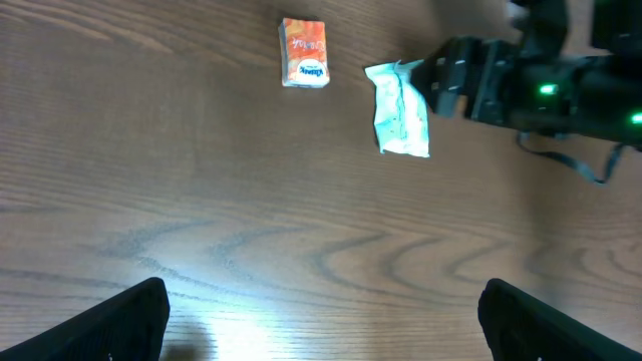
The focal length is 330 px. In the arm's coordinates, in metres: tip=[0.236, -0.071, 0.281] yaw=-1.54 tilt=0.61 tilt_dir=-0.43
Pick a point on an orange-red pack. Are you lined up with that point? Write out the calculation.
Orange-red pack: at (306, 74)
Where the gripper would land if lowered vertically: (245, 229)
Error right in the image ~ 0.058 m
Error up in the image ~ 0.177 m
Image right, in the arm's axes = (cos(yaw), sin(yaw)) = (cos(-1.54), sin(-1.54)) = (0.031, -1.000)
Image up, in the arm's axes = (-sin(yaw), cos(yaw)) = (1.000, 0.031)
Move = error right * image right + error up * image up = 0.058 * (0.031, -1.000) + 0.177 * (1.000, 0.031) = (0.179, -0.053) m
Target = tip + move = (0.236, -0.071) + (0.179, -0.053) = (0.415, -0.124) m
Length of the move = sqrt(0.179**2 + (-0.053)**2) = 0.187 m
Lined up (within 0.02 m)? 0.187 >= 0.02, so no
